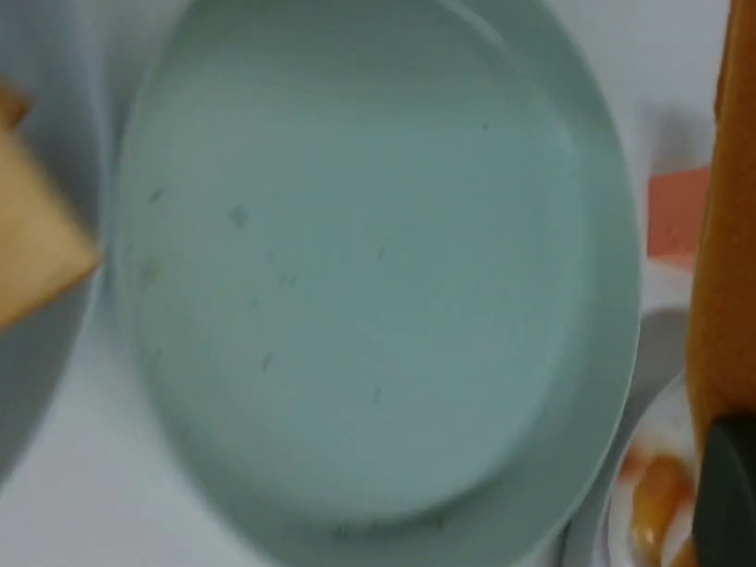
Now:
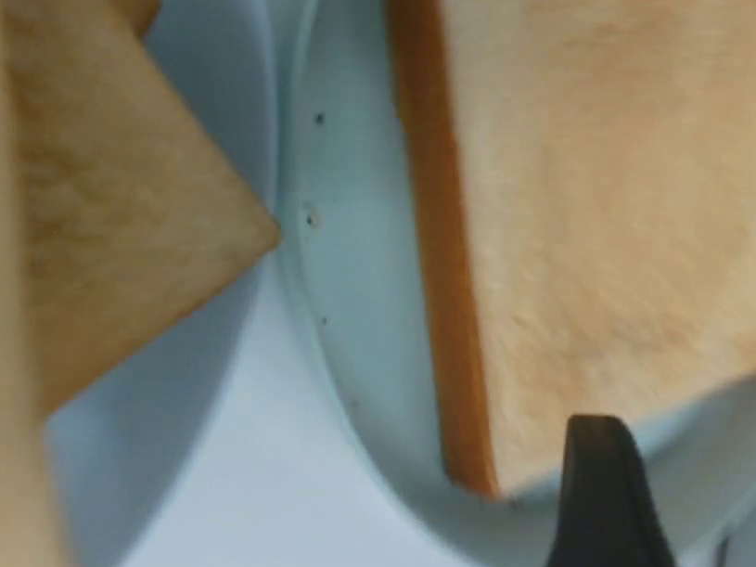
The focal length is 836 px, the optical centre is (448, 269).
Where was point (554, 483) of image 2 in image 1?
[374, 509]
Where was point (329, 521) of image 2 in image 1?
[160, 541]
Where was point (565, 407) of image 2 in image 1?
[366, 429]
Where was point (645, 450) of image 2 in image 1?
[469, 486]
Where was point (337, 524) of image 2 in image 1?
[167, 544]
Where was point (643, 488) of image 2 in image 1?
on the gripper
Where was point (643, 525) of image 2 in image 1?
on the gripper
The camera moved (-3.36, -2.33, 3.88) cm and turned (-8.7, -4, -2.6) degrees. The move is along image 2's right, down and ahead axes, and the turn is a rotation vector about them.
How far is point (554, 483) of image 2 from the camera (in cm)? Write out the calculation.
In image 1: (374, 509)
Lens distortion: small
Without the rotation = (374, 509) rotated by (8.7, 4, 2.6) degrees = (426, 374)
Disparity in x = 426 - 554 = -128 px
Pixels from centre = 426 - 448 = -22 px
Depth = (focal length * move right - pixels from centre * move ahead) / disparity = (836 * (-3.36) - (-22) * 3.88) / (-128) = (-2808.96 - (-85.36)) / (-128) = -2723.6 / (-128) = 21.3 cm
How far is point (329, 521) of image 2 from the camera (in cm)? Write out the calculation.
In image 1: (160, 541)
Lens distortion: small
Without the rotation = (160, 541) rotated by (8.7, 4, 2.6) degrees = (224, 391)
Disparity in y = 391 - 521 = -130 px
Pixels from centre = 391 - 269 = 122 px
Depth = (focal length * move down - pixels from centre * move ahead) / disparity = (836 * (-2.33) - 122 * 3.88) / (-130) = (-1947.88 - 473.36) / (-130) = -2421.24 / (-130) = 18.6 cm
